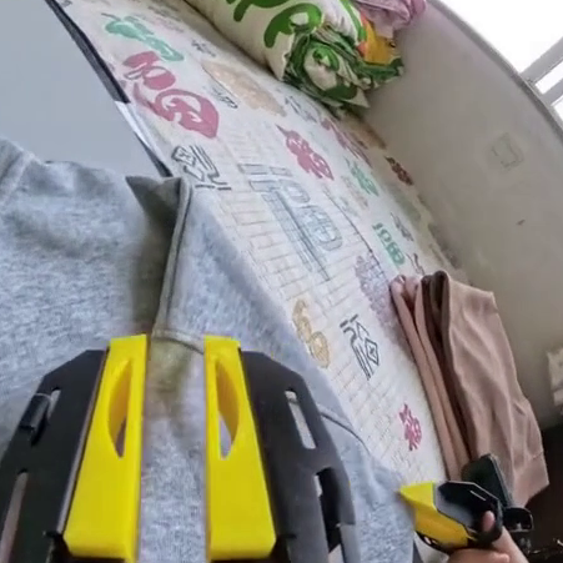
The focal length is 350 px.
The scene depth at the surface at column 33, row 358 is 16.5 cm.
From the camera's viewpoint, the closer of the surface at column 405, row 372 and the surface at column 395, row 262 is the surface at column 405, row 372.
The range from the camera to the surface at column 298, row 235 is 51.3 cm.
